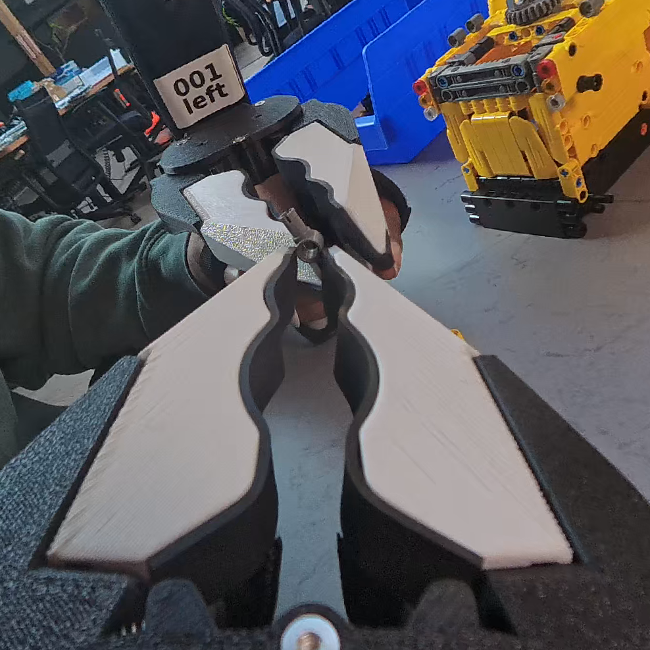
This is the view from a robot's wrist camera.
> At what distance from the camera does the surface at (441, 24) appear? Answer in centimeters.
43.1 cm
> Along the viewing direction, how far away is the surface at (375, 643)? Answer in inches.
2.1 in
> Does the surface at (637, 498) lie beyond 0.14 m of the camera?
nope
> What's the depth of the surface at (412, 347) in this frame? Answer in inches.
3.9 in
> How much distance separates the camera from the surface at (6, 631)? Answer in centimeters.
5.7 cm
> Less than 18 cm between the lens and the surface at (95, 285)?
nope
